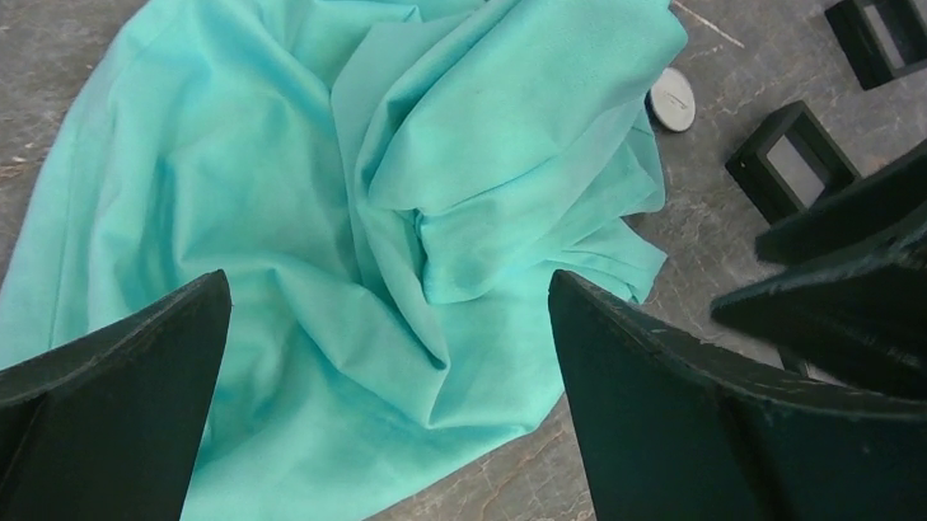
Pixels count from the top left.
### Looking at the image, is the garment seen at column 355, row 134 situated on the gripper's left or right?
Confirmed: left.

### Is the garment still farther away than 5 centimeters along the line the tool tip is pointing?
Yes

